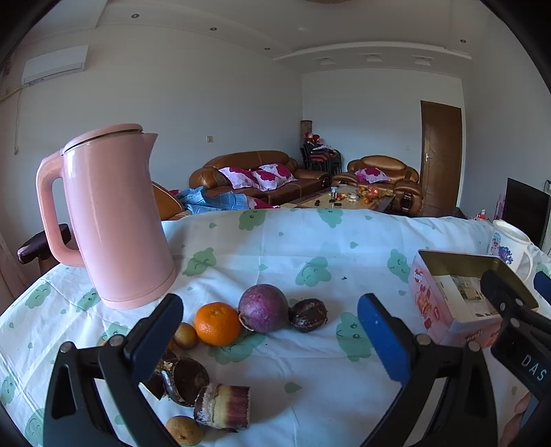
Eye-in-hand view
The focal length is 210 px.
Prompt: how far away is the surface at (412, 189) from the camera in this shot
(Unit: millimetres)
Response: about 2604 millimetres

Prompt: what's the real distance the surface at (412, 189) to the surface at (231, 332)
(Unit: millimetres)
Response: about 3373 millimetres

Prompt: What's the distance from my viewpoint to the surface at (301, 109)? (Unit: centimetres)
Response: about 409.6 centimetres

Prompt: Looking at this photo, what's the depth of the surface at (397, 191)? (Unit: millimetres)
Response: about 2701 millimetres

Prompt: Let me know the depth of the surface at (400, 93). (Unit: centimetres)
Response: about 280.1 centimetres

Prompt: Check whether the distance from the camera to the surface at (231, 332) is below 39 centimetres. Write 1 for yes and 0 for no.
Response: 1

